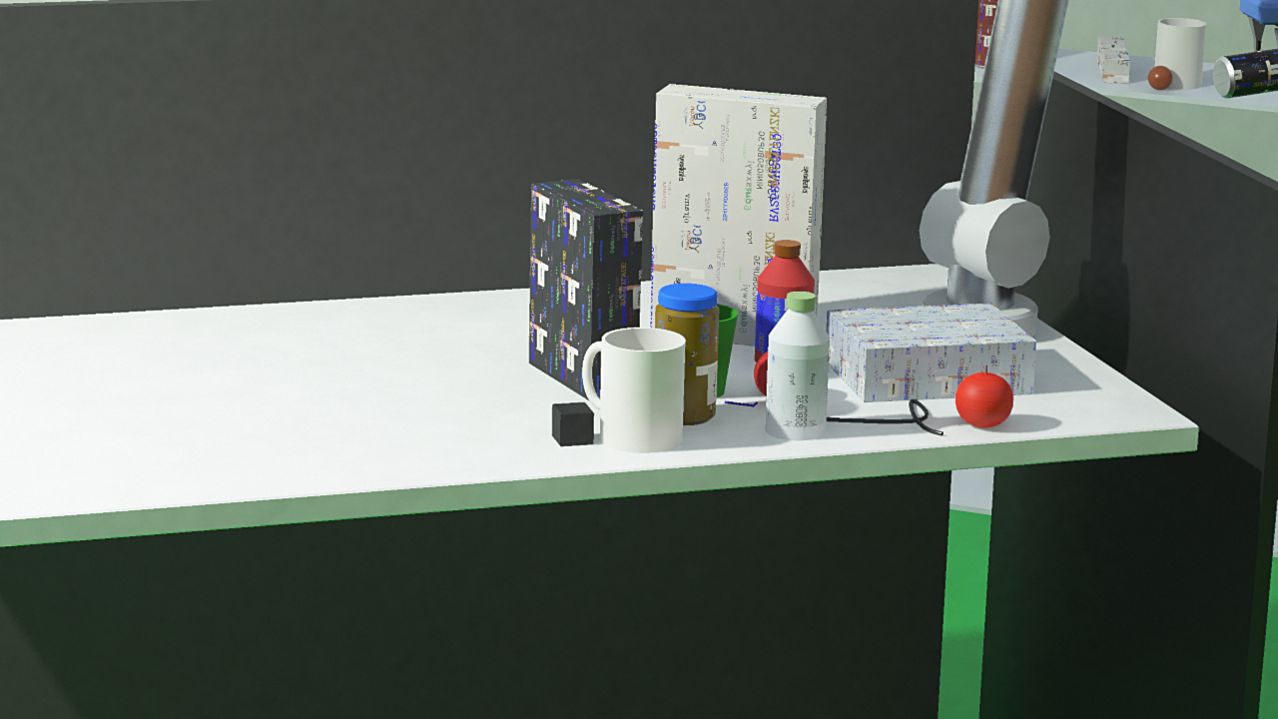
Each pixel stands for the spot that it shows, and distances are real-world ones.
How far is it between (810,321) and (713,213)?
1.165 ft

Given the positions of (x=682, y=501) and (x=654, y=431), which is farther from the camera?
(x=682, y=501)

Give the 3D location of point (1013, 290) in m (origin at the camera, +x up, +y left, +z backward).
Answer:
(0.082, -0.444, -3.786)

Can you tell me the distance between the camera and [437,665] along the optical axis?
4051mm

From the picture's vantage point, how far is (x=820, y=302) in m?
3.91

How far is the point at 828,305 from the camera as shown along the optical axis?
12.800 ft

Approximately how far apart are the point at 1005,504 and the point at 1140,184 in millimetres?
604

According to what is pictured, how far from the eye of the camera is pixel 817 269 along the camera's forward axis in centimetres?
372.1

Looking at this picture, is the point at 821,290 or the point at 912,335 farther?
the point at 821,290

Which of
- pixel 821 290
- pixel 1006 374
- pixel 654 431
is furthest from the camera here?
pixel 821 290

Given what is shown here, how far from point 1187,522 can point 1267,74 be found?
2.091ft

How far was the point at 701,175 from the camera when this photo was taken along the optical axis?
12.093 ft

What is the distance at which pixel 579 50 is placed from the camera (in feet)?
12.70

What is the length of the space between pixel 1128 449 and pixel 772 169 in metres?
0.53

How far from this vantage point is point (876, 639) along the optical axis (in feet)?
13.88

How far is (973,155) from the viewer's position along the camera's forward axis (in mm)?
3743

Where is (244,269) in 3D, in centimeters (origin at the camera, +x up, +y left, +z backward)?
(10.8, 47.3, -382.3)
